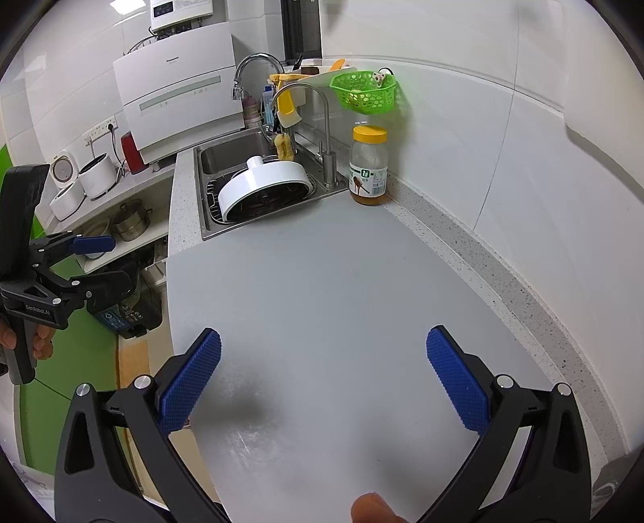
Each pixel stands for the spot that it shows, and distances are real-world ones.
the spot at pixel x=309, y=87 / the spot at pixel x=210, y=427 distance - 64.2 cm
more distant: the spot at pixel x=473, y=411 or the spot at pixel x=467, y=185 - the spot at pixel x=467, y=185
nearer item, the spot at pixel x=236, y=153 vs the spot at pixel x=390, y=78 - the spot at pixel x=390, y=78
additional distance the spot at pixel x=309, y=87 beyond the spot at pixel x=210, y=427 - 18.6 cm
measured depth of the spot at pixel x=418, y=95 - 36.9 cm
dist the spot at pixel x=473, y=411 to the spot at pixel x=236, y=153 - 123.4 cm
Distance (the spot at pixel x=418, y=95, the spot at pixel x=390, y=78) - 7.7 cm
